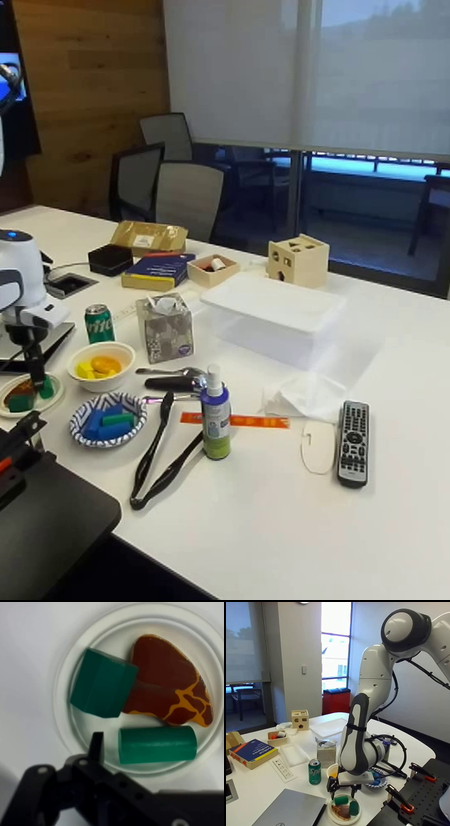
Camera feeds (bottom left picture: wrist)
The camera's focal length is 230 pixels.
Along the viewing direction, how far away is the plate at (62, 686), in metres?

Around 0.179 m.

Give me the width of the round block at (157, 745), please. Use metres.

Around 0.030 m.

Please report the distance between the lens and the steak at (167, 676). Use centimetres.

Around 18.7 cm.

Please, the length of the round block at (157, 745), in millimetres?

Around 66 mm.

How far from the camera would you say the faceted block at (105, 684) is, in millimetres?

Around 158 mm.

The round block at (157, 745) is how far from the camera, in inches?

Around 7.4 in.

